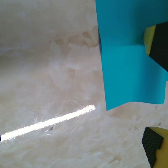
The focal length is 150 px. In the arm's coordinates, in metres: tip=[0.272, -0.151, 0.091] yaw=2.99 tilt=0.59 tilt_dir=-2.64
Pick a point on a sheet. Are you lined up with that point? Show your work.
Sheet: at (132, 56)
Spot straight below the gripper: (37, 102)
Error right in the image ≈ 0.142 m
Error up in the image ≈ 0.055 m
Image right, in the arm's axes = (cos(yaw), sin(yaw)) = (cos(2.99), sin(2.99)) = (-0.989, 0.151)
Image up, in the arm's axes = (-sin(yaw), cos(yaw)) = (-0.151, -0.989)
Move = error right × image right + error up × image up = 0.142 × (-0.989, 0.151) + 0.055 × (-0.151, -0.989) = (-0.149, -0.033) m
Target = tip + move = (0.272, -0.151) + (-0.149, -0.033) = (0.123, -0.184) m
Distance to move = √((-0.149)² + (-0.033)²) = 0.153 m
Lined up (within 0.02 m)? 0.153 ≥ 0.02, so no
